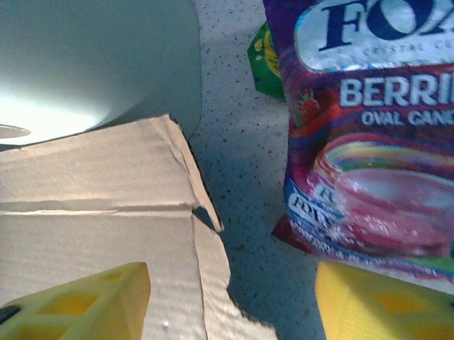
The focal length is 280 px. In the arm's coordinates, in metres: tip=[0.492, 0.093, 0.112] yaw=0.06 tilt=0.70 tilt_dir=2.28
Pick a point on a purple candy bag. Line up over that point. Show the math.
Purple candy bag: at (369, 142)
Spot straight below the gripper: (291, 241)
Gap right in the image ≈ 0.043 m
Gap up in the image ≈ 0.048 m
Image right, in the arm's axes = (cos(yaw), sin(yaw)) = (cos(0.06), sin(0.06)) = (0.998, 0.060)
Image up, in the arm's axes = (-sin(yaw), cos(yaw)) = (-0.060, 0.998)
Move = gap right · image right + gap up · image up = 0.043 · (0.998, 0.060) + 0.048 · (-0.060, 0.998) = (0.040, 0.050) m
Target = tip + move = (0.492, 0.093) + (0.040, 0.050) = (0.532, 0.143) m
Distance to move = √(0.040² + 0.050²) = 0.064 m
Lined up before the move (within 0.02 m)? 0.064 ≥ 0.02, so no
